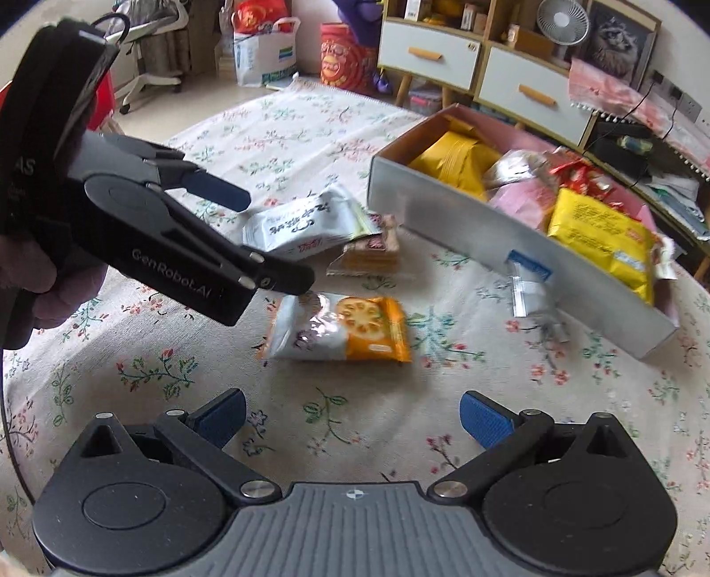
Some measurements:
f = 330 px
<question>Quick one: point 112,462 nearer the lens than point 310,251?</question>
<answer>Yes.</answer>
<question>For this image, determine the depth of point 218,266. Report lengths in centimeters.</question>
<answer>Its depth is about 11.7 cm.</answer>
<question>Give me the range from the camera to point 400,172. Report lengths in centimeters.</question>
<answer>Point 400,172 sits about 20.3 cm away.</answer>
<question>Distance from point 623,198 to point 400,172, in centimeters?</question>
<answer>approx 27.6 cm</answer>
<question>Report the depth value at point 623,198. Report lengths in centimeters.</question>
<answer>Depth: 26.0 cm.</answer>
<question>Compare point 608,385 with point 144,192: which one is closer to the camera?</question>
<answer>It's point 144,192.</answer>
